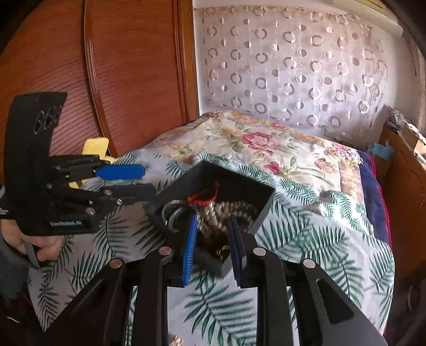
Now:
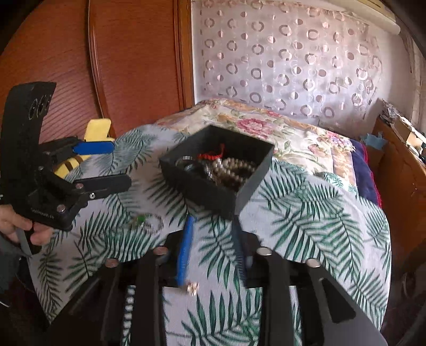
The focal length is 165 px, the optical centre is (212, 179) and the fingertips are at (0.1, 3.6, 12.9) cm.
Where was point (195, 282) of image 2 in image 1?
[179, 338]
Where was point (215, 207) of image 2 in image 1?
[203, 265]
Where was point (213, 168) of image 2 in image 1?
[204, 215]
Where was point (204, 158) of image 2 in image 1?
[194, 203]
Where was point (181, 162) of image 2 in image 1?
[169, 207]
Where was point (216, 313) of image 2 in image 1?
out of view
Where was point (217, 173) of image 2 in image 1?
[208, 222]
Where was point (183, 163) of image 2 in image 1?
[171, 207]
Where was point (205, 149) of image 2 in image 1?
[198, 187]
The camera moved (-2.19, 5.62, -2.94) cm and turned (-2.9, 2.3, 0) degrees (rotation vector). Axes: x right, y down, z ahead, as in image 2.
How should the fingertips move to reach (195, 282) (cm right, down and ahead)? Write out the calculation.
Match in image 1: (179, 338)
Lens distortion: too large to triangulate
Estimated depth ≈ 15.1 cm
Right of the camera ≈ -1.8 cm
Down from the camera ≈ 11.1 cm
From the fingertips = (right, down, depth) − fingertips = (-1.8, 11.1, 15.1) − (0.1, 3.6, 12.9) = (-1.9, 7.5, 2.2) cm
Between the fingers? no
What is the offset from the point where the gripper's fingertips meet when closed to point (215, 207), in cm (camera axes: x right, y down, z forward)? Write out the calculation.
Match in image 1: (203, 265)
Lens distortion: too large to triangulate
Estimated depth ≈ 20.9 cm
Right of the camera ≈ 0.4 cm
Down from the camera ≈ 3.7 cm
From the fingertips = (right, down, depth) − fingertips = (0.4, 3.7, 20.9) − (0.1, 3.6, 12.9) = (0.3, 0.1, 8.0) cm
Between the fingers? no
